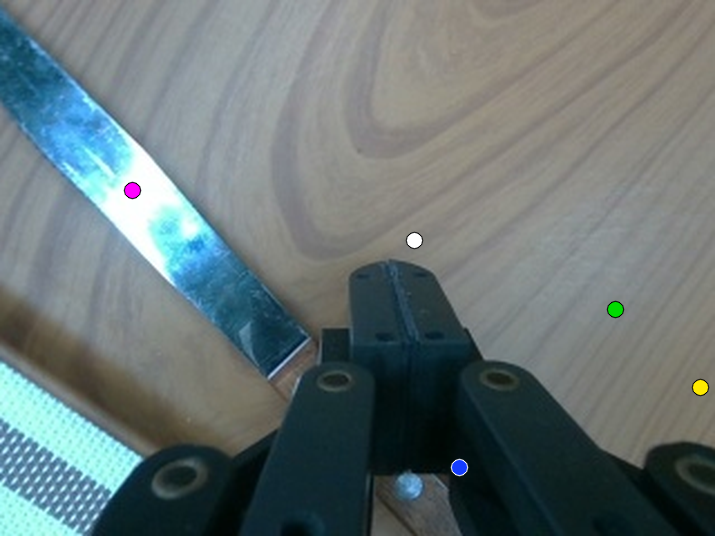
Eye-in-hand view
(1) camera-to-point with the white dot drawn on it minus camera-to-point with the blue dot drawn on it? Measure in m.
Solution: 0.040 m.
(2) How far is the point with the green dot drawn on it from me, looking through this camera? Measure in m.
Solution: 0.121 m.
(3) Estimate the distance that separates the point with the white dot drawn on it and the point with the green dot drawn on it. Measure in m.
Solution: 0.054 m.
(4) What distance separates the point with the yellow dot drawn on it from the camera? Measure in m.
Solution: 0.124 m.
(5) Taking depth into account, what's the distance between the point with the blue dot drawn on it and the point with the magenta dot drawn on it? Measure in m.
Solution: 0.086 m.
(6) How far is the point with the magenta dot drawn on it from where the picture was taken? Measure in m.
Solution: 0.104 m.
